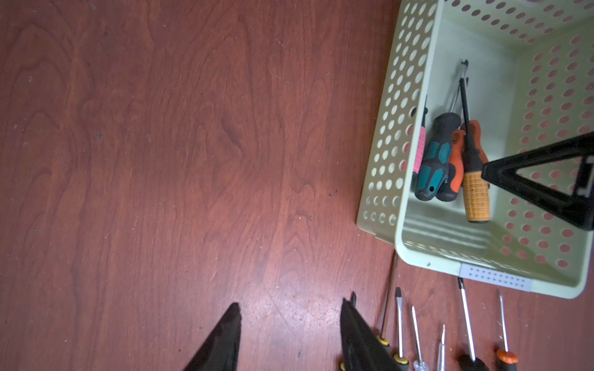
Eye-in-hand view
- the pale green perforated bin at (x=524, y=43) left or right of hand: right
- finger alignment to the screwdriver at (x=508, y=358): right by 10.8 in / down by 8.4 in
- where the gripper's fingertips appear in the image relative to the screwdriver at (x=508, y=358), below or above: above
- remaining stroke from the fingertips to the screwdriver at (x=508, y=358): 3.2 in
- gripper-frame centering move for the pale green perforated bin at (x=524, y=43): right by 11.9 in / up by 4.9 in
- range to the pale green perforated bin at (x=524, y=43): 10.6 in
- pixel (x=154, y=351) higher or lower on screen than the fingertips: lower
